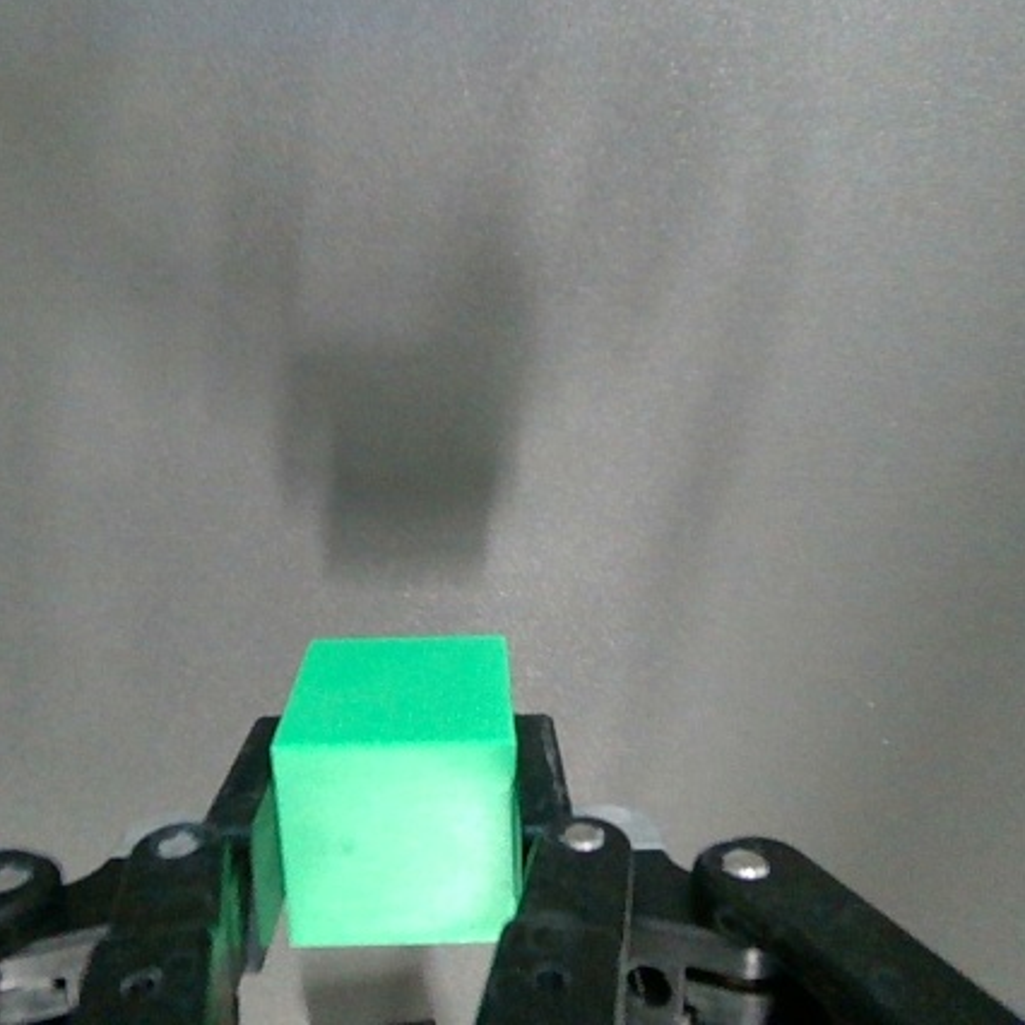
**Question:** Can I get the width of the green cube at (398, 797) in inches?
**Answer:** 1.4

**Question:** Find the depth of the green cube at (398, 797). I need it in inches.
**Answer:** 5.3

